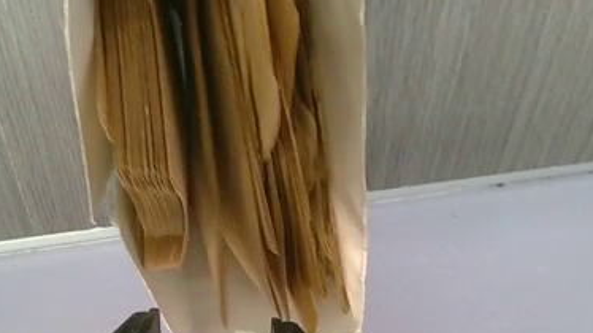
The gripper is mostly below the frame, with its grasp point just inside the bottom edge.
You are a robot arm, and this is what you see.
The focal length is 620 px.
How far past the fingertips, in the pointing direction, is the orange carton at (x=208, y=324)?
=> 2.2 cm
